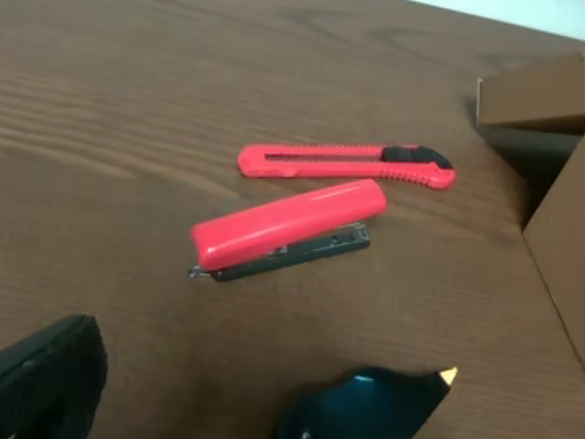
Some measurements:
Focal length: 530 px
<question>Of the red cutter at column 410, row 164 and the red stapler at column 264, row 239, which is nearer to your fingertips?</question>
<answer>red stapler</answer>
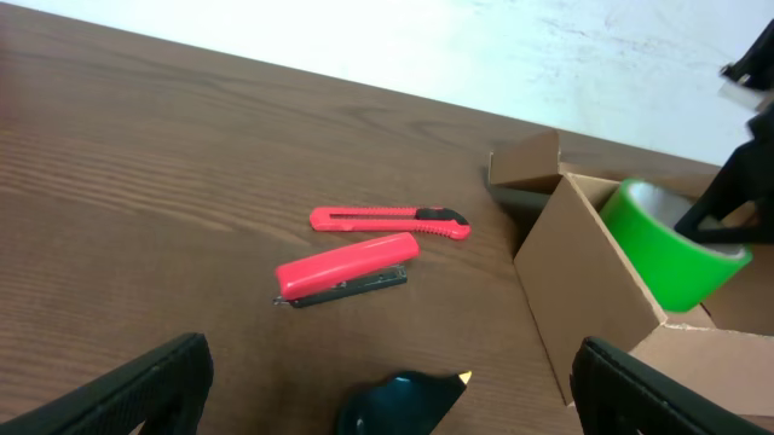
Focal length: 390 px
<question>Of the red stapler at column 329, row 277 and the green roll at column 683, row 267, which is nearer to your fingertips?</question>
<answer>red stapler</answer>
